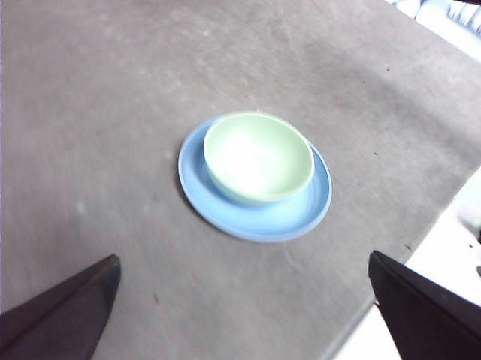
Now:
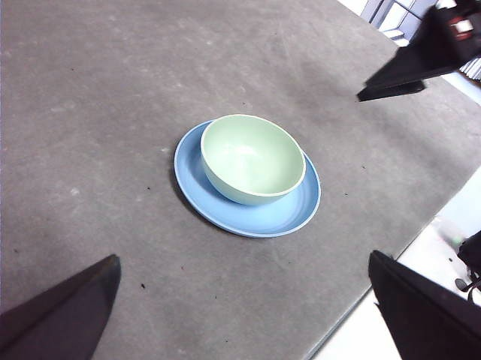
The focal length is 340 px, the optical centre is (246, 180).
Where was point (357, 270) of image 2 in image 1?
hidden
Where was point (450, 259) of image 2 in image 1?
[471, 246]
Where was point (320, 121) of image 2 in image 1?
[327, 108]
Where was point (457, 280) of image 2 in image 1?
[478, 267]
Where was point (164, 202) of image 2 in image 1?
[171, 211]
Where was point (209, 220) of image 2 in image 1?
[217, 226]
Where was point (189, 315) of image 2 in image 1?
[204, 326]
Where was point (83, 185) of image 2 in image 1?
[88, 199]
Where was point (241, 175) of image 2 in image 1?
[248, 174]
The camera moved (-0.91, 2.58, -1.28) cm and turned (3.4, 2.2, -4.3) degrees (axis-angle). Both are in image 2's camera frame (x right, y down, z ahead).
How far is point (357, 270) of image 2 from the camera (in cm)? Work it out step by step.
In image 1: hidden, so can't triangulate
Depth by eye ≈ 43.3 cm
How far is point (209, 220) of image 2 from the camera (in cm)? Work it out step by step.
In image 1: (217, 226)
Lens distortion: small
With the camera's turn undone = (217, 226) rotated by (-3.4, -2.2, 4.3) degrees = (199, 244)
Parallax in y = 244 − 220 = 24 px
Pixels from centre = 244 − 180 = 64 px
Depth = (focal length × move down − pixels from centre × move ahead) / parallax = (340 × 2.58 − 64 × (-1.28)) / 24 = (877.2 − (-81.92)) / 24 = 959.12 / 24 = 40.0 cm
